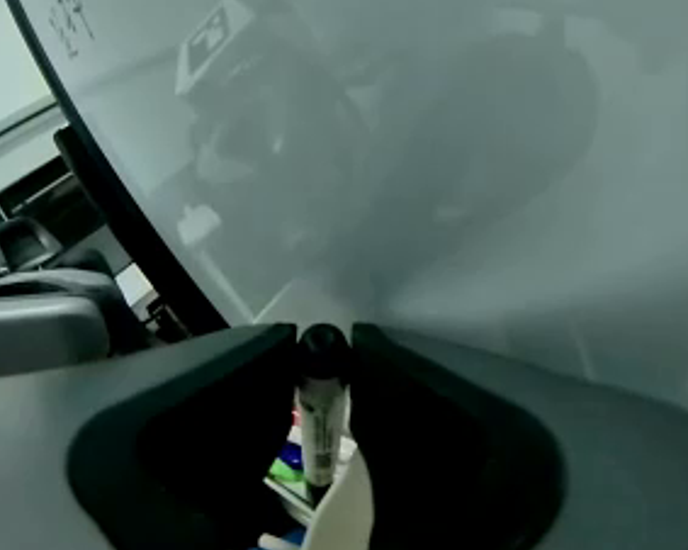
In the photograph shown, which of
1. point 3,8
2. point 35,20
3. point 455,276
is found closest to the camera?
point 455,276

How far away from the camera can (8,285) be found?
0.487 feet

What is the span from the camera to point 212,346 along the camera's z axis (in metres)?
0.089

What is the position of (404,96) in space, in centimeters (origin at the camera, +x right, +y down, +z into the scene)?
(1.1, -2.9, 5.6)

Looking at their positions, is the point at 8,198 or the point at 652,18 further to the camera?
the point at 8,198

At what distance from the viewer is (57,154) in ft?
5.661

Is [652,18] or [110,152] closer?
[652,18]

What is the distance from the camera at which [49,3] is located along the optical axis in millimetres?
101

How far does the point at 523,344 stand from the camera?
0.283 ft

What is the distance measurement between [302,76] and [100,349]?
11.6 cm

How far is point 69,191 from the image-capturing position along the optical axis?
6.057 ft

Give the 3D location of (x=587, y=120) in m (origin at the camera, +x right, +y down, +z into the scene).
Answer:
(0.034, -0.019, 0.043)

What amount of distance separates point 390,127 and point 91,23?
119 millimetres

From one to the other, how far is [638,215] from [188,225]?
158 mm

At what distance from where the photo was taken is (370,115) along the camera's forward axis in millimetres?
63

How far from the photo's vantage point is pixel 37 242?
98.8cm

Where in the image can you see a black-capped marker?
(319, 414)

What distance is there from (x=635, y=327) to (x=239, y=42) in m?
0.100
